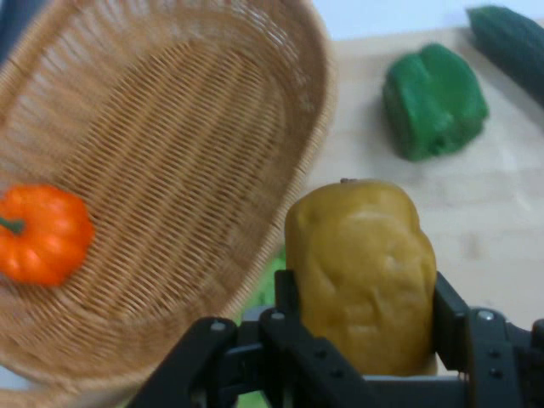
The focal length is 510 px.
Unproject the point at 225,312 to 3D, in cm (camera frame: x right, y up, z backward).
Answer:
(-3.2, -7.4, -34.7)

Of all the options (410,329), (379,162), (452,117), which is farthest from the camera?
(379,162)

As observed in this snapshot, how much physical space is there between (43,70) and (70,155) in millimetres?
77

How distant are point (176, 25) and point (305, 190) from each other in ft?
0.67

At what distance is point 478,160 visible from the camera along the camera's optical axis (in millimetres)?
429

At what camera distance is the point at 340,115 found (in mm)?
454

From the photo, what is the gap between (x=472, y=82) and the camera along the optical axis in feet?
1.28

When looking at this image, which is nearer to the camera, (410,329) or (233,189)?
(410,329)

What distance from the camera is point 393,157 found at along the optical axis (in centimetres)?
43.7

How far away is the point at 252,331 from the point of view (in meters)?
0.14

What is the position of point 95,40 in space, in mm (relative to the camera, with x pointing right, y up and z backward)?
(-162, 149, -474)

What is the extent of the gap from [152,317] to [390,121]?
0.26 metres

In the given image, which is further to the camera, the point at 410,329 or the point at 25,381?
the point at 25,381

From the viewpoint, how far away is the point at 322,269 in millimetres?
157

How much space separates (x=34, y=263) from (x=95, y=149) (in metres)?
0.12

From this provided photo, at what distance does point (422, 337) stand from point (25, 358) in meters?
0.32

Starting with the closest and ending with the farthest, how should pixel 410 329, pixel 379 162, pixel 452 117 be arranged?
pixel 410 329, pixel 452 117, pixel 379 162

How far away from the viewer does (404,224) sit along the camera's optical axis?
162 millimetres

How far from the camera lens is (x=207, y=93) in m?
0.47

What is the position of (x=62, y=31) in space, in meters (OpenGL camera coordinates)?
(-0.185, 0.152, -0.458)

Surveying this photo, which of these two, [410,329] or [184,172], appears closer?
[410,329]

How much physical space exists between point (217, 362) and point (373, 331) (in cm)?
5.2

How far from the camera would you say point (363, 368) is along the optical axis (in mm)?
151
